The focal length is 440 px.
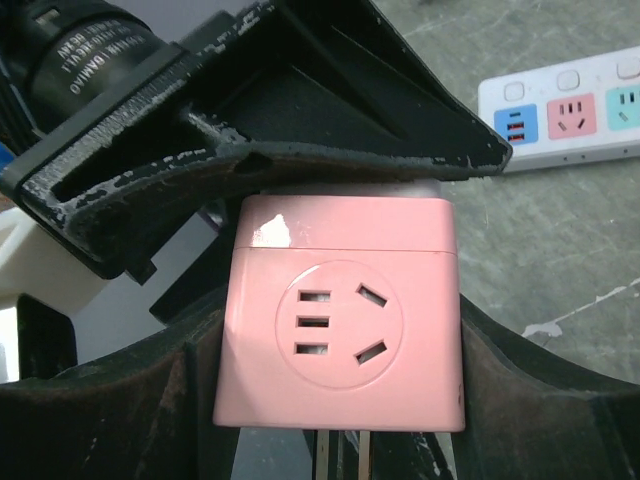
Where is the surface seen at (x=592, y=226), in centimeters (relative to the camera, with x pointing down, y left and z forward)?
(-1.1, -21.6, 32.2)

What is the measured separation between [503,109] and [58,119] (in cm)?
32.3

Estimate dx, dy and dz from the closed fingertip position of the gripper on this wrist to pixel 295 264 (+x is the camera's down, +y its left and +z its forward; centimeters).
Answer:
(-1.2, 1.6, -3.9)

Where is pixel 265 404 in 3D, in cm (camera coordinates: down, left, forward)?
(3.8, 1.2, 10.3)

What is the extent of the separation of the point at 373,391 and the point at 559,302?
11.34 inches

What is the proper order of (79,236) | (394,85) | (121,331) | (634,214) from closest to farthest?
(79,236), (394,85), (634,214), (121,331)

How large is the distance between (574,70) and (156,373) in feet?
1.220

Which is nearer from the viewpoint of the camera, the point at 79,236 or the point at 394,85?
the point at 79,236

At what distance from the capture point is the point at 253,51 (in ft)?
0.386

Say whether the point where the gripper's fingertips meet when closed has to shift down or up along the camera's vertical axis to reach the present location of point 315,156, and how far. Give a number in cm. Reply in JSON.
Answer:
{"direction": "up", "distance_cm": 3.9}

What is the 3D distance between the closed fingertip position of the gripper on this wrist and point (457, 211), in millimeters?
271

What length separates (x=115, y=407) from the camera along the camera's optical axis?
0.066 metres

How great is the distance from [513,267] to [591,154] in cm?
10.8

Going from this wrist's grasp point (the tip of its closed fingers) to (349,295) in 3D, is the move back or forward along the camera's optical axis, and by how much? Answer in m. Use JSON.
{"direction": "back", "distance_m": 0.043}

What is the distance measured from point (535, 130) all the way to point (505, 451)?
0.321 meters

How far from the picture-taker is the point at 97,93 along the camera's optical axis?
5.34 inches

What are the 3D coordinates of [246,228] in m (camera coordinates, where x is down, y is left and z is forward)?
(-0.003, 0.019, 0.116)

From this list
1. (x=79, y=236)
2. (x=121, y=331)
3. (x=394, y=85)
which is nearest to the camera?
(x=79, y=236)

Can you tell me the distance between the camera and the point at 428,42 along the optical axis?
1.445 ft

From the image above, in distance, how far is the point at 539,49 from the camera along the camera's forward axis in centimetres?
37.3

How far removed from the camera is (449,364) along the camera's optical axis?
0.328 feet

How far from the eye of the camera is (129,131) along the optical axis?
0.331 feet

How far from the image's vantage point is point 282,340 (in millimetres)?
106

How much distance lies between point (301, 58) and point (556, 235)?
0.967ft

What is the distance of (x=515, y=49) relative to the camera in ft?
1.265

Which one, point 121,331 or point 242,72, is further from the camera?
point 121,331

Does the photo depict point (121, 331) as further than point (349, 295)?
Yes
